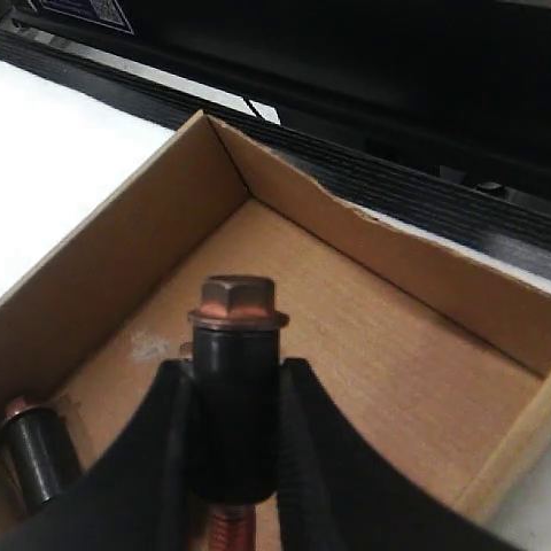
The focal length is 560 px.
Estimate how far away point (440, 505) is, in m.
0.073
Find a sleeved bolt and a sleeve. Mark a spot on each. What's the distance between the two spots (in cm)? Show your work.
Sleeved bolt: at (237, 343), depth ~ 10.8 cm
Sleeve: at (234, 449), depth ~ 10.8 cm
Offset in the image plane ~ 2.0 cm
Depth offset = 10.8 - 10.8 = 0.0 cm
Total distance = sqrt(offset in the image plane**2 + depth offset**2) = sqrt(2.0**2 + 0.0**2) = 2.0 cm
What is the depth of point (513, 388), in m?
0.171
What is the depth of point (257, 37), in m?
0.314
